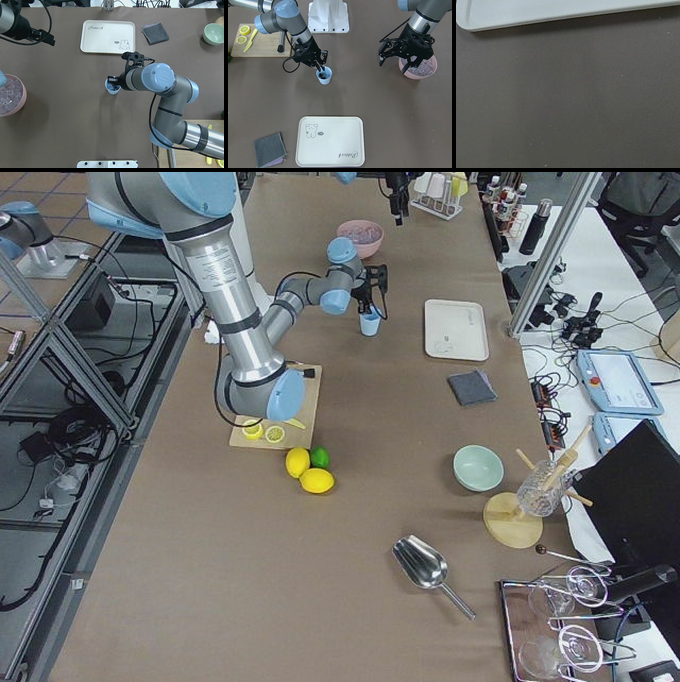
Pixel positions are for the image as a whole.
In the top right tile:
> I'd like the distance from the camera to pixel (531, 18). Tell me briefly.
The scene depth at pixel (531, 18) is 337 millimeters.
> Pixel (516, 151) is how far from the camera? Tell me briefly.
Pixel (516, 151) sits 291 millimeters from the camera.
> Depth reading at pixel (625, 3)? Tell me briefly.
Pixel (625, 3) appears at a camera distance of 308 millimeters.
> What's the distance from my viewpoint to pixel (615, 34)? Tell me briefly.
Pixel (615, 34) lies at roughly 302 millimeters from the camera.
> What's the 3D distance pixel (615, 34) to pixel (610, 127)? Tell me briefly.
The distance from pixel (615, 34) to pixel (610, 127) is 99 millimeters.
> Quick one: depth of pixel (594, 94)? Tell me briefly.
The camera sees pixel (594, 94) at a depth of 286 millimeters.
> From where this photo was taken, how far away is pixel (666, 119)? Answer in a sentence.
In this image, the depth of pixel (666, 119) is roughly 259 millimeters.
